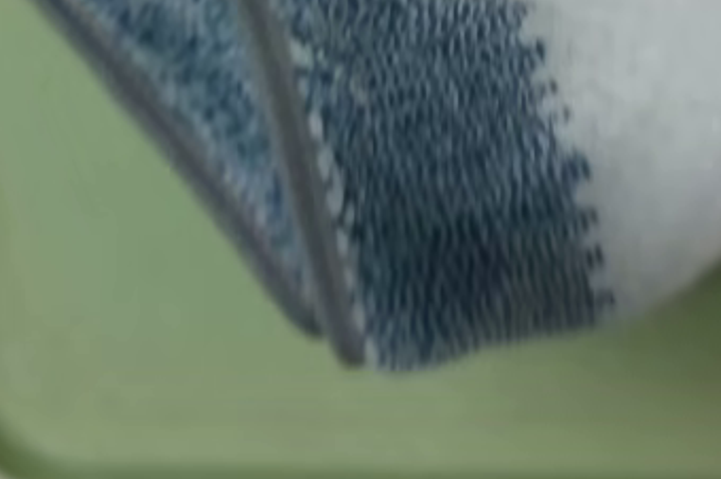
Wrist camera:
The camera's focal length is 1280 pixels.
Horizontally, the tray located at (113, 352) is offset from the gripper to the left.
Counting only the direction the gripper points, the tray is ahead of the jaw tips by 17.5 centimetres.
